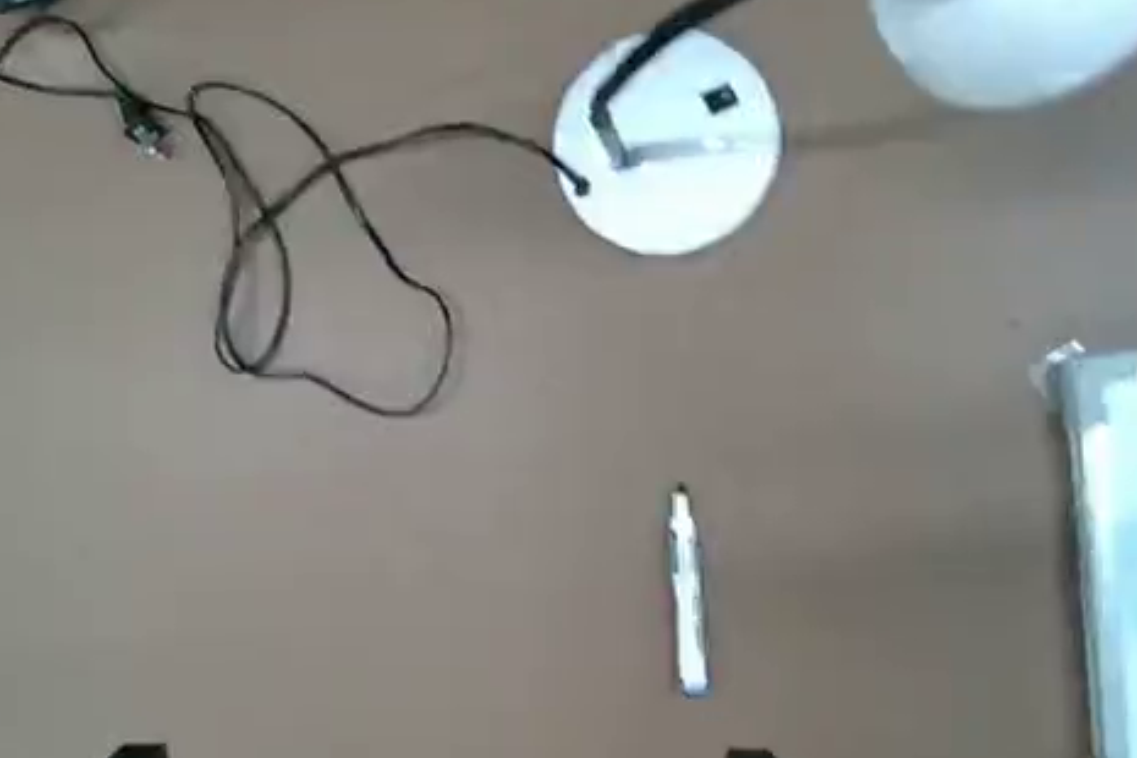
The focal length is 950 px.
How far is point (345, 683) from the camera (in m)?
0.65
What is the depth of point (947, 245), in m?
0.59
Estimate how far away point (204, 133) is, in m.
0.65
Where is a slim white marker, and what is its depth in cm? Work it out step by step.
Location: (688, 592)
Edges: (680, 485), (694, 697)
Size in the image = sqrt((694 - 680)^2 + (697 - 485)^2) = 212 px
Actual size: about 13.6 cm
Depth = focal length * actual size / size in the image = 950 * 13.6 / 212 = 60.9 cm
